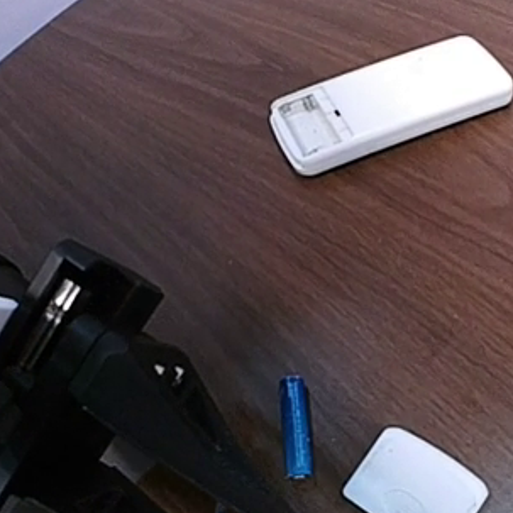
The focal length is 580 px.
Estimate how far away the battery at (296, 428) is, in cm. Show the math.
Real span ≈ 4.3 cm
Endpoints: (293, 376), (299, 479)
Span in the image = √((299 − 293)² + (479 − 376)²) = 103 px
Depth = focal length × real span / span in the image = 580 × 4.3 / 103 = 24.2 cm
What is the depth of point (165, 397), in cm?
15.2
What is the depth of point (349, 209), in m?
0.277
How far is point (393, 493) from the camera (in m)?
0.208
